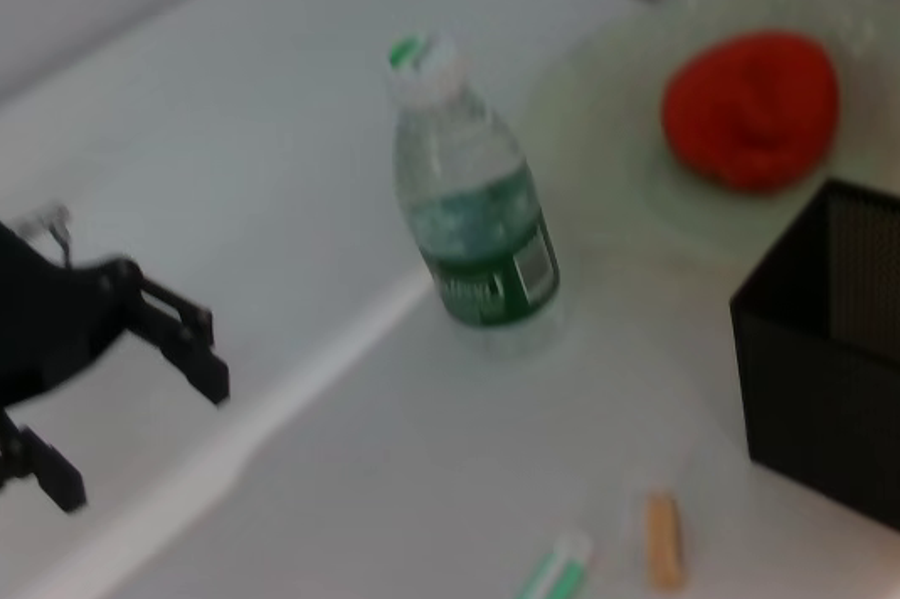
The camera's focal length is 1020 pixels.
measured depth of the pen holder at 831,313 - 42.8cm
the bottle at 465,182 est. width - 5.7cm
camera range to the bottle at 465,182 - 42.4cm
